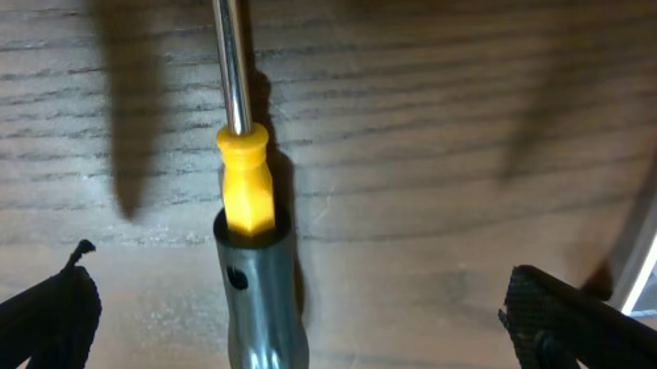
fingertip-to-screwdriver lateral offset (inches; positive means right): -0.4
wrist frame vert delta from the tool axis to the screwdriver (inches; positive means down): -0.6
